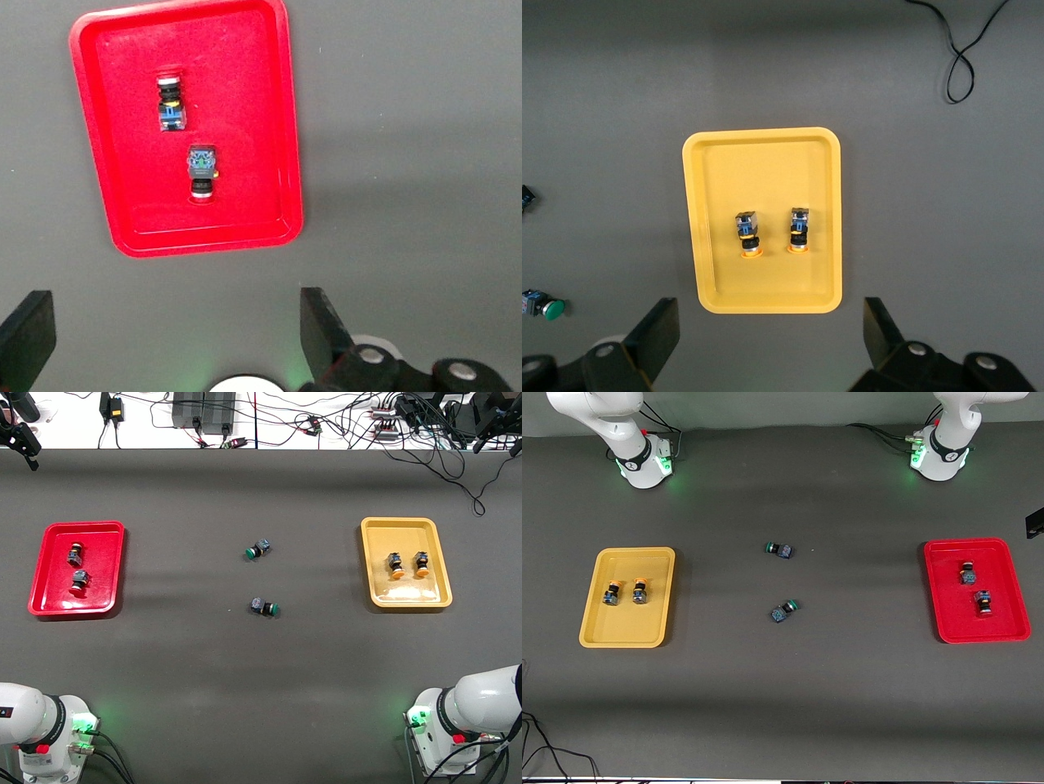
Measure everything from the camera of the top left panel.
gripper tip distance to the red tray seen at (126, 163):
433 mm.
